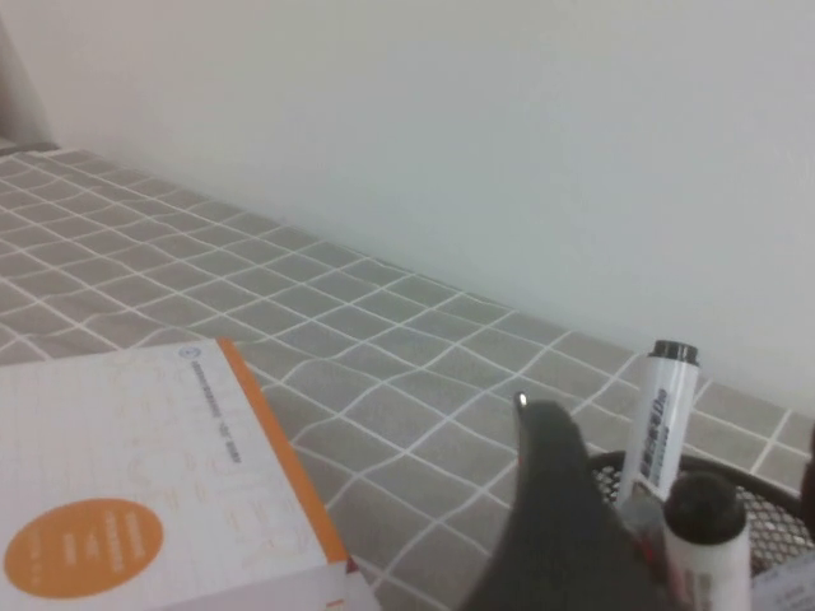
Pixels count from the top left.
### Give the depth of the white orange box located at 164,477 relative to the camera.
~31.4 cm.

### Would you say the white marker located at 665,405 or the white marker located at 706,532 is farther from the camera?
The white marker located at 665,405.

